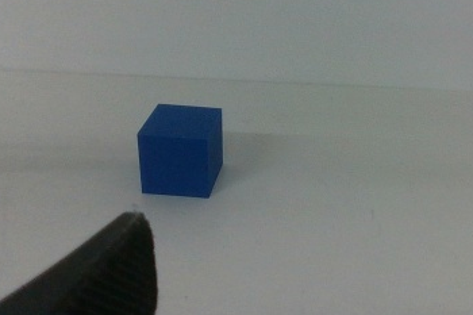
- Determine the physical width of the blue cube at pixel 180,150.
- Around 6.3 cm across.
